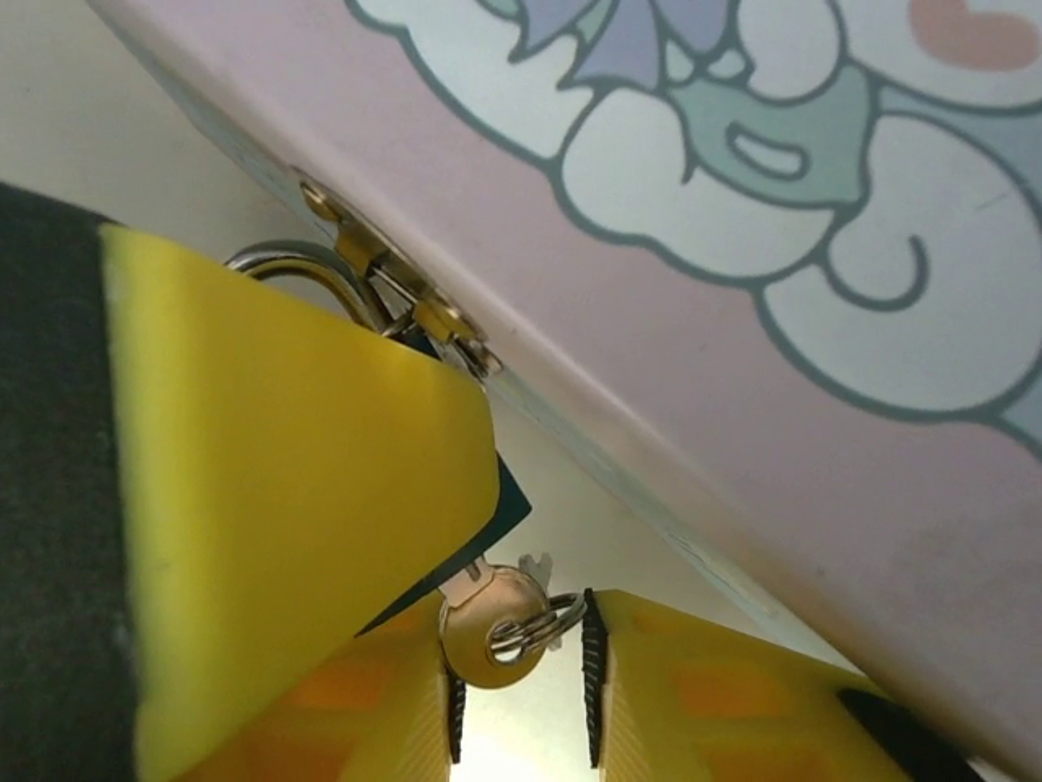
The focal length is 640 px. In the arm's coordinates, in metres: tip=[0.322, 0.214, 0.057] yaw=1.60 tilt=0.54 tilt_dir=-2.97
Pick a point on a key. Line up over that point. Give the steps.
Key: at (490, 626)
Spot straight below the gripper: (526, 620)
Gap right in the image ≈ -0.004 m
Gap up in the image ≈ 0.003 m
Image right, in the arm's axes = (cos(yaw), sin(yaw)) = (cos(1.60), sin(1.60)) = (-0.029, 1.000)
Image up, in the arm's axes = (-sin(yaw), cos(yaw)) = (-1.000, -0.029)
Move = gap right × image right + gap up × image up = -0.004 × (-0.029, 1.000) + 0.003 × (-1.000, -0.029) = (-0.003, -0.004) m
Goal = tip + move = (0.322, 0.214) + (-0.003, -0.004) = (0.319, 0.210) m
Length of the move = √((-0.003)² + (-0.004)²) = 0.005 m
Lined up already (within 0.02 m)? 0.005 < 0.02, so yes
